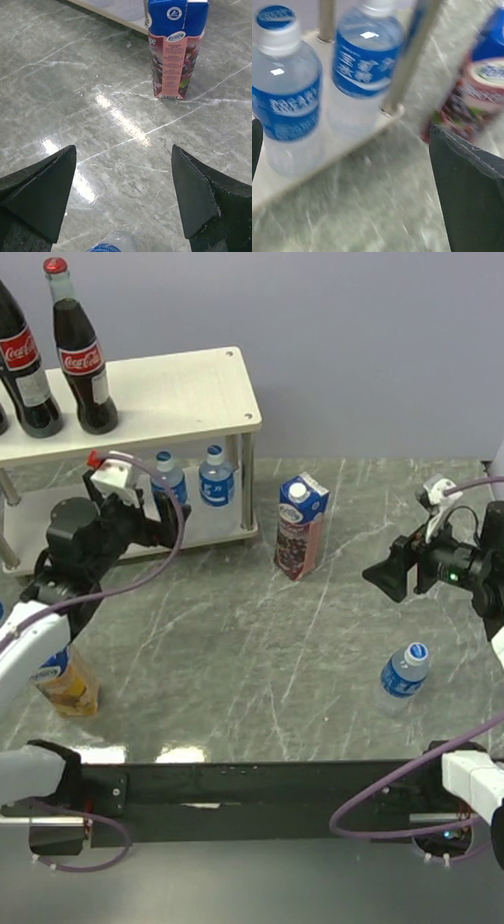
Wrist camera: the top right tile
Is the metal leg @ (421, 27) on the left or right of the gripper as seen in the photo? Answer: right
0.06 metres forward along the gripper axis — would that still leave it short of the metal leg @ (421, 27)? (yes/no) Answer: yes
